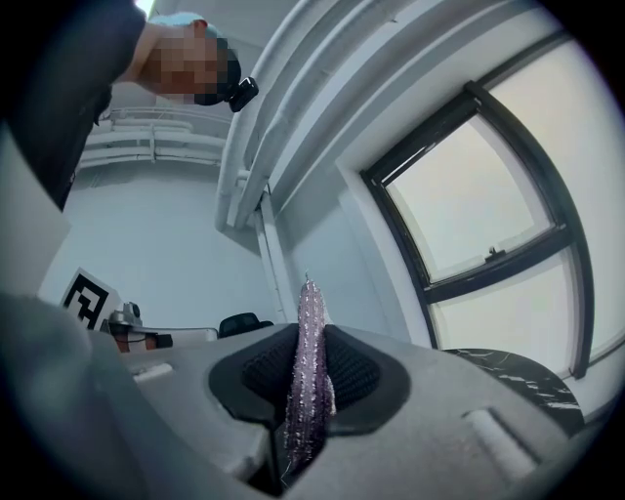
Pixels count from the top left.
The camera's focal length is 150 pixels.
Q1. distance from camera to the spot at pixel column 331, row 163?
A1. 81.1 centimeters

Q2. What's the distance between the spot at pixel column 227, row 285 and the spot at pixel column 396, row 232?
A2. 136.4 centimeters

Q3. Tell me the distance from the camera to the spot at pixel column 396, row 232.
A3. 79.0 centimeters

